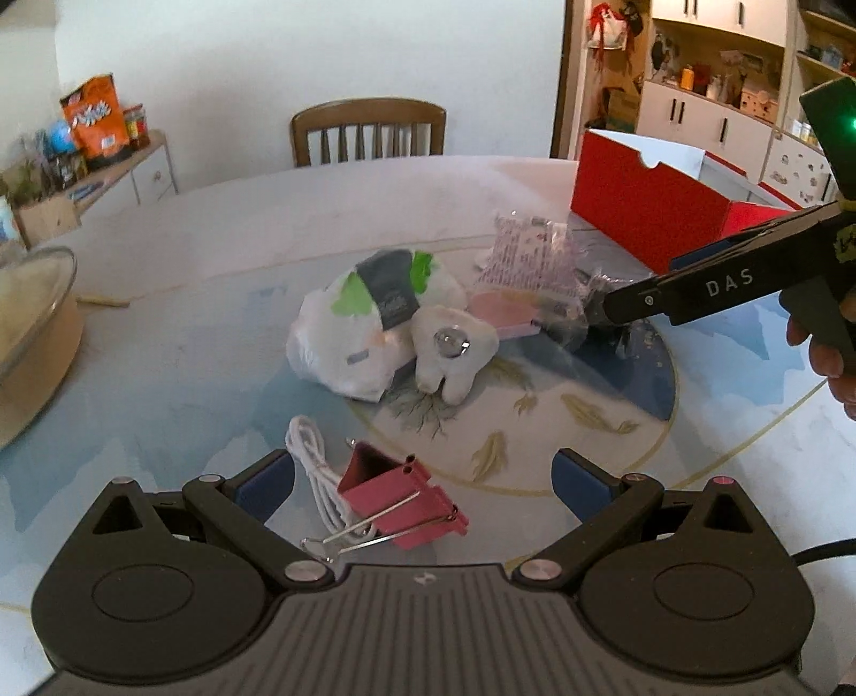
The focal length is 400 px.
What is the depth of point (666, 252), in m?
0.340
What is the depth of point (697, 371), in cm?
25.6
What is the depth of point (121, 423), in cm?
20.9
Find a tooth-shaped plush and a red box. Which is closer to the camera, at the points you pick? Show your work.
Tooth-shaped plush: pixel (432, 322), depth ≈ 23.7 cm
Red box: pixel (661, 213), depth ≈ 32.9 cm
Compare the depths: 23.7 < 32.9
Answer: tooth-shaped plush
